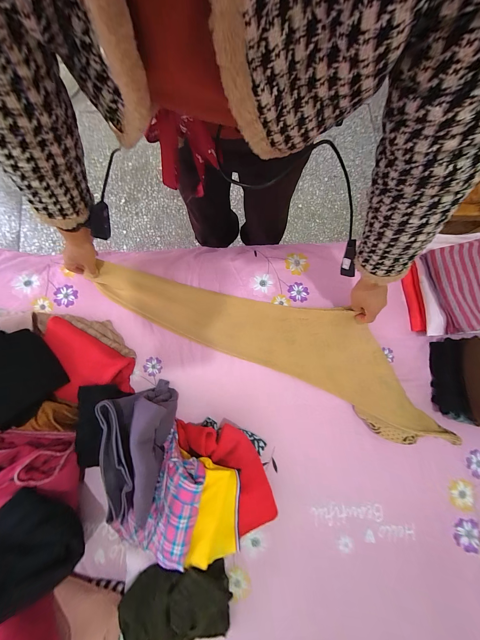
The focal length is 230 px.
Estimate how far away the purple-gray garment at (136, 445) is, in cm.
48.3
